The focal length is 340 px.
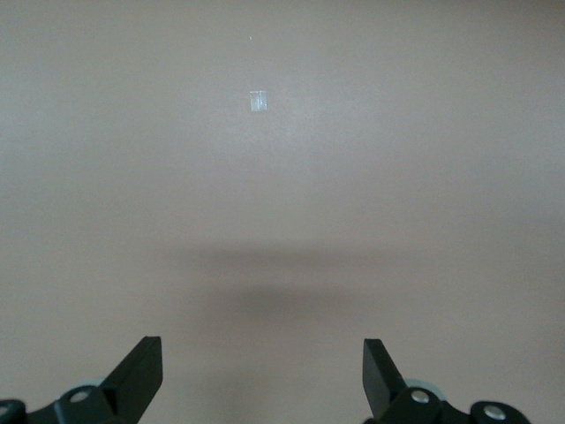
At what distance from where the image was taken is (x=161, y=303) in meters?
0.586

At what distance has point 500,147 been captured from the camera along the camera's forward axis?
22.10 inches

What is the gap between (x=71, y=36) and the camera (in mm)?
538

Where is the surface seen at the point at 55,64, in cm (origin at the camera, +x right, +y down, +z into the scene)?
(-36.8, -24.1, 54.2)

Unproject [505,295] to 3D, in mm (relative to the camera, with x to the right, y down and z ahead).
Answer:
(382, 138, 589)

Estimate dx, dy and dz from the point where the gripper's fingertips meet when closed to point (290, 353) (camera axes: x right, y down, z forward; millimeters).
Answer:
(19, 178, 431)

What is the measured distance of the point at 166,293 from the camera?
58.4 cm

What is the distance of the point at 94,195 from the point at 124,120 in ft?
0.437

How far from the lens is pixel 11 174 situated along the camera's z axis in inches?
22.05

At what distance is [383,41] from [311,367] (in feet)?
1.826

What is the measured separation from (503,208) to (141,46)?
2.133 feet

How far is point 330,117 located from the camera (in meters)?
0.554

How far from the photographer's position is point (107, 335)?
592 millimetres

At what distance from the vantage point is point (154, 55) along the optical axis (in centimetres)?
53.9

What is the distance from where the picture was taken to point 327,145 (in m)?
0.561

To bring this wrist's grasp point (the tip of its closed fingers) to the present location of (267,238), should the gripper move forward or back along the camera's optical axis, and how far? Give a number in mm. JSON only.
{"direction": "forward", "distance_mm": 411}

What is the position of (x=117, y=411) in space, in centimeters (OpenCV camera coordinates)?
(-4.4, 5.2, 9.0)

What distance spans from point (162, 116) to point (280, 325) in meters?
0.400

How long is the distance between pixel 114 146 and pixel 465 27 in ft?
1.955

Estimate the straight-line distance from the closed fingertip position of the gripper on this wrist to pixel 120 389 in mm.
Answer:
68

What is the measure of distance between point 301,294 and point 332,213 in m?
0.148

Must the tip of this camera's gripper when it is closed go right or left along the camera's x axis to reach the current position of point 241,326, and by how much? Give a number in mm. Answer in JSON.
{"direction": "left", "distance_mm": 66}
